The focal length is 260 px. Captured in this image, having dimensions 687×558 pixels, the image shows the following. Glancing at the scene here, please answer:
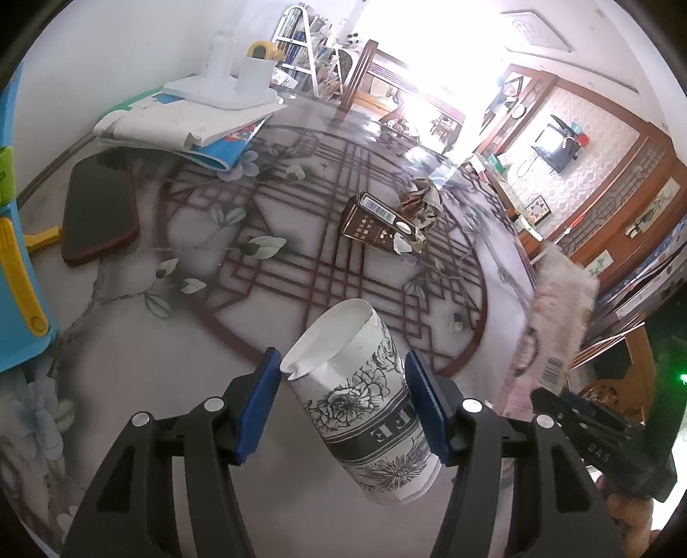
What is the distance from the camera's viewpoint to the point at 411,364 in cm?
10.6

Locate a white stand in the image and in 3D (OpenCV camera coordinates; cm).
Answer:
(223,86), at (-20.5, -34.5, 31.5)

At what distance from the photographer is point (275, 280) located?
21.0 cm

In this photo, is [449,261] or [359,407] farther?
[449,261]

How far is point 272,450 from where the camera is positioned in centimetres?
13.8

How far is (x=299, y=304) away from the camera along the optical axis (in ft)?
0.677

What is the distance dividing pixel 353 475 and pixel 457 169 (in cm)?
75.4

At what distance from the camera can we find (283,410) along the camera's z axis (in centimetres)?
15.7

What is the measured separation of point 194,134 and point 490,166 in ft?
12.936

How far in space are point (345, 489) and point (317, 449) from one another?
0.117ft

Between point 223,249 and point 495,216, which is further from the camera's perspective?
point 495,216

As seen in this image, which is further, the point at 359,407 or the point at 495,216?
the point at 495,216

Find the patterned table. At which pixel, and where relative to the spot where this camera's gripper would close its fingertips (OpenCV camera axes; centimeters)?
(129, 343), offset (-14.4, 0.2, 0.2)

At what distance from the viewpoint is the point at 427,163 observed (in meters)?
0.546

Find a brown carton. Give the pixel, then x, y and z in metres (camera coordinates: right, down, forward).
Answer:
(378, 222), at (0.033, -0.064, 0.250)

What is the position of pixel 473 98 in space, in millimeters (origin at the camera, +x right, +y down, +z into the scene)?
(375, -549, 543)

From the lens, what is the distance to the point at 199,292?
0.176 m

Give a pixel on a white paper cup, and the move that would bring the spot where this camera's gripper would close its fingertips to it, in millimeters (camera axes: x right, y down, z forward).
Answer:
(364, 412), offset (8, 12, -38)

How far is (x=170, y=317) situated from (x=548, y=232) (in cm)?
312.9

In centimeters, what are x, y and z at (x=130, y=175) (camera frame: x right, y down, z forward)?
(-23.0, -12.3, 19.6)

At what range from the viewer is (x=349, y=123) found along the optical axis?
49.7 centimetres
